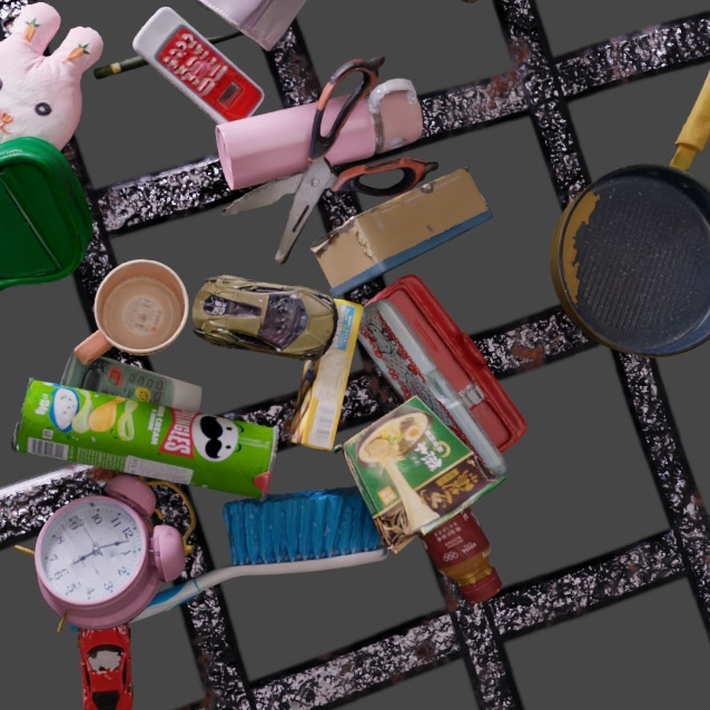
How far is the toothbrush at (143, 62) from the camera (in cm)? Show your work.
Edge pixels: (93, 74), (238, 31)
Real size across the view ~ 15.2 cm
Size in pixels = sqrt((238 - 93)**2 + (74 - 31)**2) = 151 px
Focal length ~ 1020 px
Depth = focal length * real size / size in pixels = 1020 * 15.2 / 151 = 102.7 cm
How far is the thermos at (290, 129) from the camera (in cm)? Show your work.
Edge pixels: (219, 161), (421, 109)
Real size across the view ~ 20.3 cm
Size in pixels = sqrt((421 - 219)**2 + (161 - 109)**2) = 209 px
Depth = focal length * real size / size in pixels = 1020 * 20.3 / 209 = 99.1 cm
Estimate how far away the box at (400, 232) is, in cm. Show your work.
Edge pixels: (321, 269), (478, 188)
Real size across the view ~ 16.7 cm
Size in pixels = sqrt((478 - 321)**2 + (269 - 188)**2) = 177 px
Depth = focal length * real size / size in pixels = 1020 * 16.7 / 177 = 96.2 cm
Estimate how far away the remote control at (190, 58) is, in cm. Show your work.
Edge pixels: (146, 22), (251, 115)
Real size across the view ~ 14.0 cm
Size in pixels = sqrt((251 - 146)**2 + (115 - 22)**2) = 140 px
Depth = focal length * real size / size in pixels = 1020 * 14.0 / 140 = 102.0 cm
